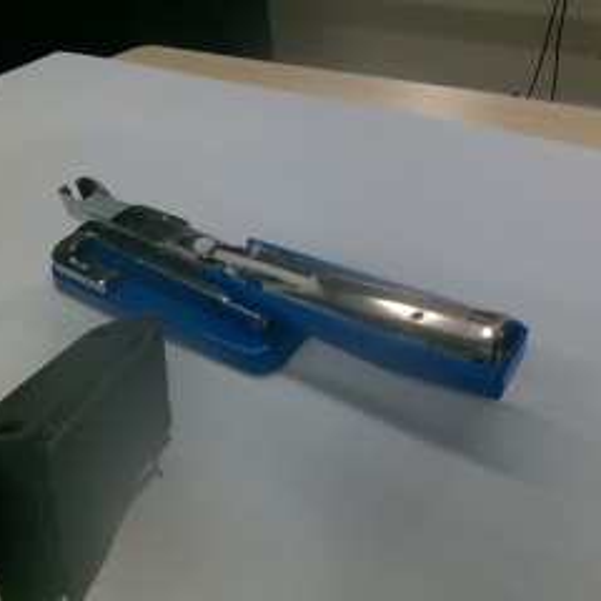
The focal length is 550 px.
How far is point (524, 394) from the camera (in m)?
0.187
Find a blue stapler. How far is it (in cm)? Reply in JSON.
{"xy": [251, 296], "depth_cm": 19.7}
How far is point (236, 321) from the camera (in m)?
0.208
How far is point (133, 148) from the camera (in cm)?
36.1
